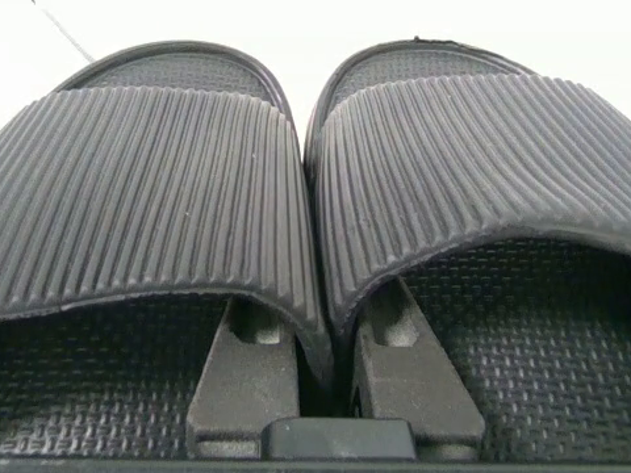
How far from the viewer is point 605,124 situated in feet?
0.29

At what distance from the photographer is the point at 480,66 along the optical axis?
13.6 centimetres

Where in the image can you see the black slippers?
(296, 197)

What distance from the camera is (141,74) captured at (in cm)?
12.7

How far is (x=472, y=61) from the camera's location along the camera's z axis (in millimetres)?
138
